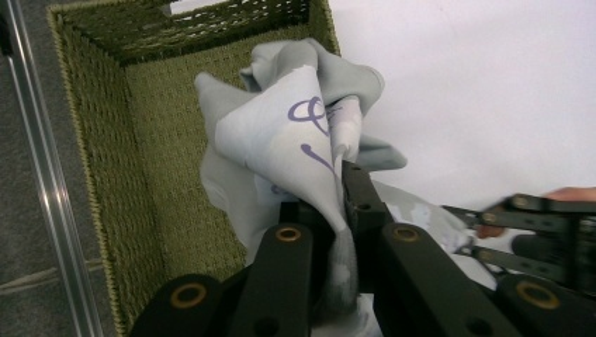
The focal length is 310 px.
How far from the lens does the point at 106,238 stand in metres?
0.281

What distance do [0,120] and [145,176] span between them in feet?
3.504

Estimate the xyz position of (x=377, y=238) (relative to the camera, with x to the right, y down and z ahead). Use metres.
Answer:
(0.021, 0.019, 0.082)

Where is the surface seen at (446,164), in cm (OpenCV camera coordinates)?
(19.6, -0.5, 40.3)

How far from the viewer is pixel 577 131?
16.08 inches

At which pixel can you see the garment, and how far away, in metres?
(295, 141), 0.093 metres

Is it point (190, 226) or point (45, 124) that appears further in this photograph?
point (45, 124)

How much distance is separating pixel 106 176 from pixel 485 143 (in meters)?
0.455

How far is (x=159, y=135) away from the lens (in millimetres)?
389

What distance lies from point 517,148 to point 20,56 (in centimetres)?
141.1

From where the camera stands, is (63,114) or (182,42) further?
(63,114)

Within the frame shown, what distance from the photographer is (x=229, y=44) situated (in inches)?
15.51

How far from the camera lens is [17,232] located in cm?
103.6

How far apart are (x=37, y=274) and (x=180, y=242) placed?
102.2 centimetres

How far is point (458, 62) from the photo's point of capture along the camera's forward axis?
406mm

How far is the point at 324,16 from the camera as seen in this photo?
29.4 centimetres

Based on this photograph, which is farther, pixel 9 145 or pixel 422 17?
pixel 9 145

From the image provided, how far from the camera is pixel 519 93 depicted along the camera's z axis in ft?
1.336
